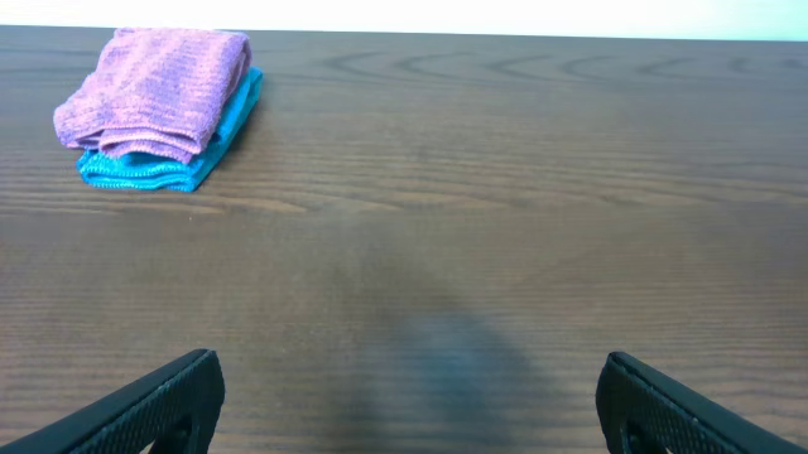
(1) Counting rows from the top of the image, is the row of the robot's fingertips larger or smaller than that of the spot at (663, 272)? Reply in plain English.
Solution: The row number is larger for the robot's fingertips.
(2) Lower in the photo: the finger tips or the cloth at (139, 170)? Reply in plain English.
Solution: In the photo, the finger tips appear lower than the cloth at (139, 170).
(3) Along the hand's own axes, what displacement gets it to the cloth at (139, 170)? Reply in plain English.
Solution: The gripper should go 20.4 cm left, 2.5 cm down and 22.7 cm forward.
